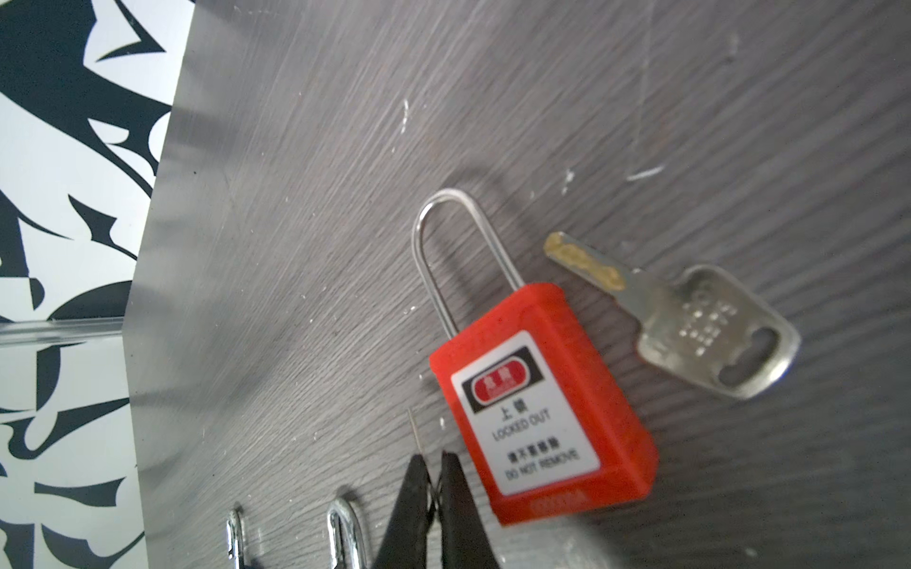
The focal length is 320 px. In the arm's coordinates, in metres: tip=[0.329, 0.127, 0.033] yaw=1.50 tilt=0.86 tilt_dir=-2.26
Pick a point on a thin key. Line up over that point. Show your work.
Thin key: at (413, 428)
Spot straight below the gripper: (435, 468)
Gap right in the image ~ -0.028 m
Gap up in the image ~ -0.002 m
Image right, in the arm's axes = (cos(yaw), sin(yaw)) = (cos(1.50), sin(1.50)) = (0.071, 0.997)
Image up, in the arm's axes = (-sin(yaw), cos(yaw)) = (-0.997, 0.071)
Move = gap right * image right + gap up * image up = -0.028 * (0.071, 0.997) + (-0.002) * (-0.997, 0.071) = (0.000, -0.028) m
New position = tip + move = (0.329, 0.127) + (0.000, -0.028) = (0.329, 0.099) m
Length of the move = sqrt(0.000**2 + (-0.028)**2) = 0.028 m
Lined up already (within 0.02 m)? 0.028 >= 0.02, so no
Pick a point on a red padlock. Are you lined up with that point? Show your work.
Red padlock: at (537, 409)
Spot straight below the gripper: (435, 468)
Gap right in the image ~ 0.031 m
Gap up in the image ~ 0.025 m
Image right, in the arm's axes = (cos(yaw), sin(yaw)) = (cos(1.50), sin(1.50)) = (0.071, 0.997)
Image up, in the arm's axes = (-sin(yaw), cos(yaw)) = (-0.997, 0.071)
Move = gap right * image right + gap up * image up = 0.031 * (0.071, 0.997) + 0.025 * (-0.997, 0.071) = (-0.023, 0.033) m
New position = tip + move = (0.329, 0.127) + (-0.023, 0.033) = (0.306, 0.160) m
Length of the move = sqrt((-0.023)**2 + 0.033**2) = 0.040 m
Lined up (within 0.02 m)? 0.040 >= 0.02, so no
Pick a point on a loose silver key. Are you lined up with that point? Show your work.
Loose silver key: at (691, 320)
Spot straight below the gripper: (435, 468)
Gap right in the image ~ 0.058 m
Gap up in the image ~ 0.044 m
Image right, in the arm's axes = (cos(yaw), sin(yaw)) = (cos(1.50), sin(1.50)) = (0.071, 0.997)
Image up, in the arm's axes = (-sin(yaw), cos(yaw)) = (-0.997, 0.071)
Move = gap right * image right + gap up * image up = 0.058 * (0.071, 0.997) + 0.044 * (-0.997, 0.071) = (-0.040, 0.061) m
New position = tip + move = (0.329, 0.127) + (-0.040, 0.061) = (0.289, 0.188) m
Length of the move = sqrt((-0.040)**2 + 0.061**2) = 0.073 m
Lined up (within 0.02 m)? 0.073 >= 0.02, so no
